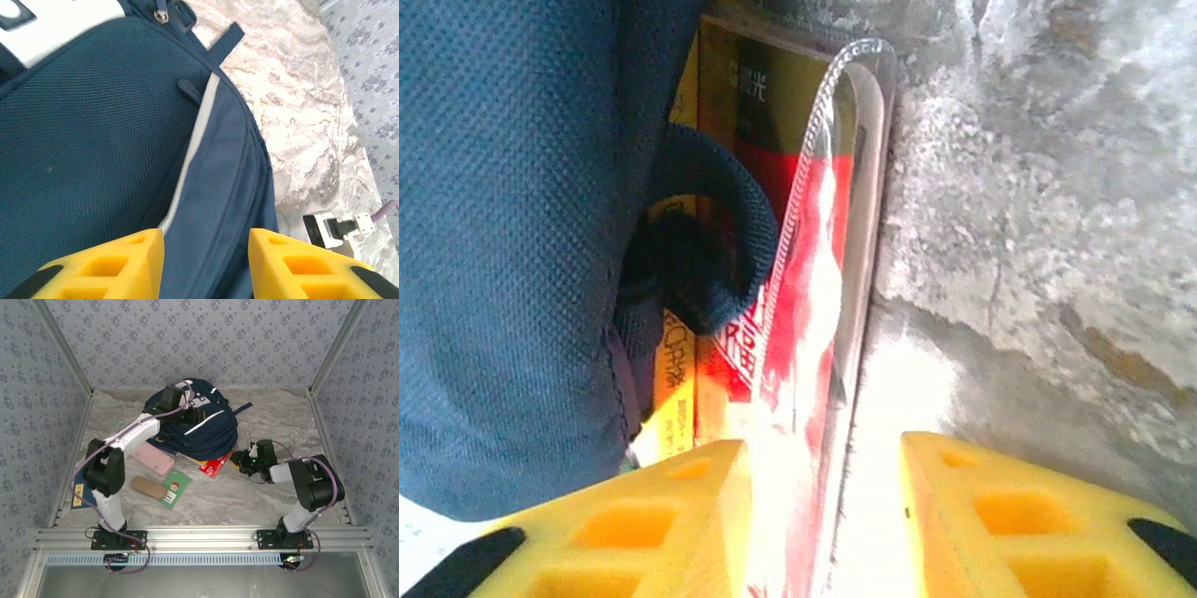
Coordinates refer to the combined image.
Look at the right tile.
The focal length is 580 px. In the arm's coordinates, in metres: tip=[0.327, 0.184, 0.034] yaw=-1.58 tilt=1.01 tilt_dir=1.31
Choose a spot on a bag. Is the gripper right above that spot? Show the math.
Bag: pixel (476, 185)
Going straight down, the gripper lands at: (914, 425)
Error right in the picture: about -0.008 m
Error up in the picture: about 0.048 m
Picture right, in the arm's axes = (cos(yaw), sin(yaw)) = (cos(-1.58), sin(-1.58)) = (-0.009, -1.000)
Picture up, in the arm's axes = (-sin(yaw), cos(yaw)) = (1.000, -0.009)
Move = error right * picture right + error up * picture up = -0.008 * (-0.009, -1.000) + 0.048 * (1.000, -0.009) = (0.048, 0.008) m
Goal = tip + move = (0.327, 0.184) + (0.048, 0.008) = (0.375, 0.192) m
Length of the move = sqrt(0.048^2 + 0.008^2) = 0.049 m
Lined up (within 0.02 m)? 0.049 >= 0.02, so no
